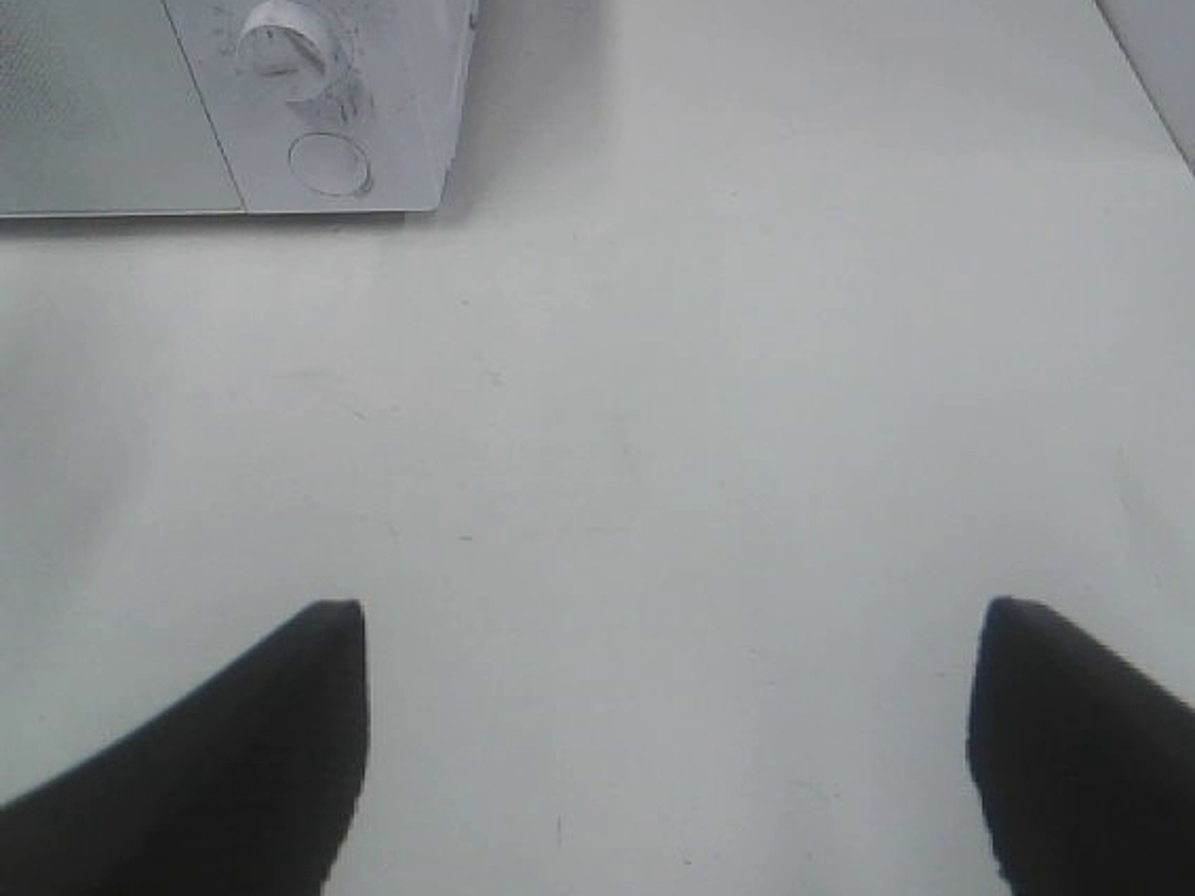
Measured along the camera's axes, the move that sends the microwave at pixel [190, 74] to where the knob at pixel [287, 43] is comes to 5.1 cm to the right, 0.4 cm up and 2.9 cm back.
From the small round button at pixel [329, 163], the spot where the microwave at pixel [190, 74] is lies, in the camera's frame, 4.6 cm to the left, 2.9 cm up and 3.7 cm back.
